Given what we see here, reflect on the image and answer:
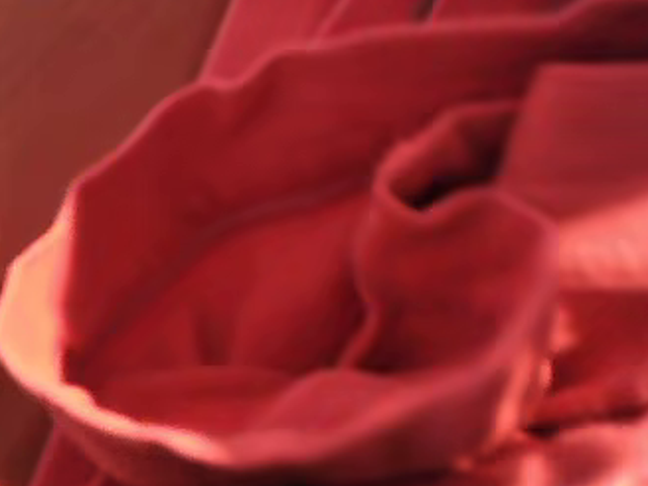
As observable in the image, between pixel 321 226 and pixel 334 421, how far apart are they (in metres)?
0.035

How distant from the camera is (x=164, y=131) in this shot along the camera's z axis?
0.393 ft

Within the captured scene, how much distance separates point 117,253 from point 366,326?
0.035 m

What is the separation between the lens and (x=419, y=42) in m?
0.114

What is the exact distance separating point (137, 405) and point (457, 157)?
0.052m

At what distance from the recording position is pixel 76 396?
0.342 ft

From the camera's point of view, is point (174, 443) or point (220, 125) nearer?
point (174, 443)

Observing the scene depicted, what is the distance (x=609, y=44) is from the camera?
0.110m

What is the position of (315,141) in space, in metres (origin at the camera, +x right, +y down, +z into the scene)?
(-0.001, -0.014, 0.122)

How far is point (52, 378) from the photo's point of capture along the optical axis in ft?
0.362

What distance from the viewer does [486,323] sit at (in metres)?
0.103

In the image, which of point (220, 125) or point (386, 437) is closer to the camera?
point (386, 437)

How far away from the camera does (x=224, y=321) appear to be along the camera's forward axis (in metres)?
0.123

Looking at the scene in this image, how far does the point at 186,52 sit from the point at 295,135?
0.034 metres

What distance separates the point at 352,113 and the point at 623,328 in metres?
0.044

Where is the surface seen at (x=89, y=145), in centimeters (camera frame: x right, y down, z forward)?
(-3.5, -1.5, 13.6)

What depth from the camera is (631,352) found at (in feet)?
0.348

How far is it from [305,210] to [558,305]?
39 millimetres

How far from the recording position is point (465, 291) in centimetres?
10.5

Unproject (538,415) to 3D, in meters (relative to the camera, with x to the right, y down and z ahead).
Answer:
(0.026, 0.021, 0.108)
